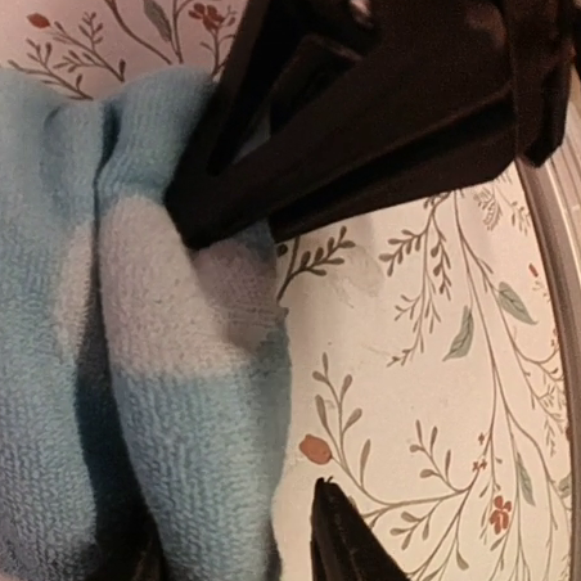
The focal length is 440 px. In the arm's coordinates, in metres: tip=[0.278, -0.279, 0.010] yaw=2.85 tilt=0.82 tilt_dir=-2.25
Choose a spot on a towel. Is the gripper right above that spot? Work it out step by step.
Towel: at (58, 370)
Where the gripper would land: (229, 492)
Offset right in the picture ≈ -0.044 m
Offset up in the picture ≈ 0.029 m
Picture right, in the arm's axes = (cos(yaw), sin(yaw)) = (cos(2.85), sin(2.85)) = (-0.958, 0.287)
Picture up, in the arm's axes = (-sin(yaw), cos(yaw)) = (-0.287, -0.958)
Move = offset right · picture right + offset up · picture up = -0.044 · (-0.958, 0.287) + 0.029 · (-0.287, -0.958) = (0.034, -0.040) m
New position = tip + move = (0.278, -0.279) + (0.034, -0.040) = (0.312, -0.319) m
Length of the move = √(0.034² + (-0.040)²) = 0.052 m
Lined up (within 0.02 m)? 0.052 ≥ 0.02, so no
